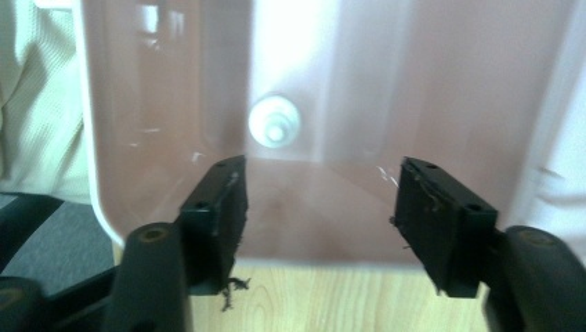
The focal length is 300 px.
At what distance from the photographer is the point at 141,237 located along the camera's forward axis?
66mm

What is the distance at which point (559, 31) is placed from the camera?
20.9cm

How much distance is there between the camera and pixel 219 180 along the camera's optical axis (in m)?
0.085

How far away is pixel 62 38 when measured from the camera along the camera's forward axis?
223 mm

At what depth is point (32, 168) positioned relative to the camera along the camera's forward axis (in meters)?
0.259

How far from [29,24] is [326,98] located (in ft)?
0.723

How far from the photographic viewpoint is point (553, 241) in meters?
0.064

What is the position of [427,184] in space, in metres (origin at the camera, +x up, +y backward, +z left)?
(-0.005, -0.084, -0.038)

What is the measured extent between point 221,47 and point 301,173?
0.103m

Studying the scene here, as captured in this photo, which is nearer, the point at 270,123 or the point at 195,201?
the point at 195,201

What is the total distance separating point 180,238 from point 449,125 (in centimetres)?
22.4

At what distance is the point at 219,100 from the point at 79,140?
13.5 centimetres

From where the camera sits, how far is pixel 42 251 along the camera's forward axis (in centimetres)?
89.3

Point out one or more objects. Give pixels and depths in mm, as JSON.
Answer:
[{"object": "pink box floor", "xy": [332, 83], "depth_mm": 215}]

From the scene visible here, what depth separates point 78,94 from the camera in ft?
0.780

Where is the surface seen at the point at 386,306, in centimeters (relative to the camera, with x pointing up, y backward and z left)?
(-13.4, -28.6, -9.0)

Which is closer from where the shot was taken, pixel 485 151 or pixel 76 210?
pixel 485 151

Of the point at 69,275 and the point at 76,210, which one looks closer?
the point at 76,210
